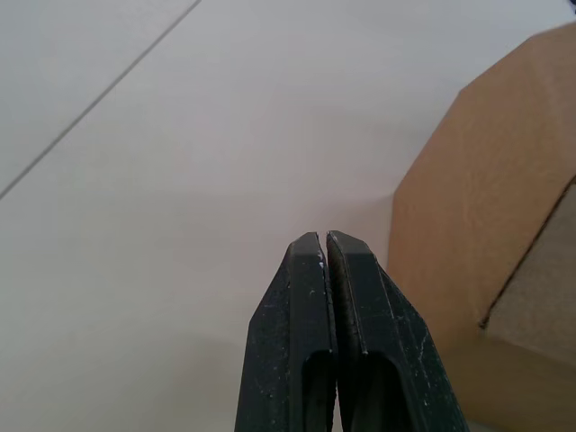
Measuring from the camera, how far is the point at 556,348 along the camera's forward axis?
74mm

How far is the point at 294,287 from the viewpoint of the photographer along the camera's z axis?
6.7 cm

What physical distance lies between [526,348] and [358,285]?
0.042m

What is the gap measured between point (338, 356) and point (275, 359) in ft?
0.040

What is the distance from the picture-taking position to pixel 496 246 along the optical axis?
0.267ft

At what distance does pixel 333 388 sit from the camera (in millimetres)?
60

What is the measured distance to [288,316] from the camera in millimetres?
65

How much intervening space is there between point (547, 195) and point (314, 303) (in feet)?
0.184

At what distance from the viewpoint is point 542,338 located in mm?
74

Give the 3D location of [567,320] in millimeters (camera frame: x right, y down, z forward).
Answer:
(59, 22, 73)

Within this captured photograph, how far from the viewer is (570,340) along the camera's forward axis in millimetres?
74

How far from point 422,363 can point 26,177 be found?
196 mm

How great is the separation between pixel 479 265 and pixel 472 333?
0.051 feet

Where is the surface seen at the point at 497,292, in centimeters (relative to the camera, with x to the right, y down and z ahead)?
(4.5, 1.7, 7.6)

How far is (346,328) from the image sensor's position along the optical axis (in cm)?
6.2

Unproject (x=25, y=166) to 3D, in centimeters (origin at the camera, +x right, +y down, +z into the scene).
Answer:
(-13.3, -2.5, 17.6)

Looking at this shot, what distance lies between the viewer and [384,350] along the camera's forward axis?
0.057m

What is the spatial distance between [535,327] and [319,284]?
0.160 feet
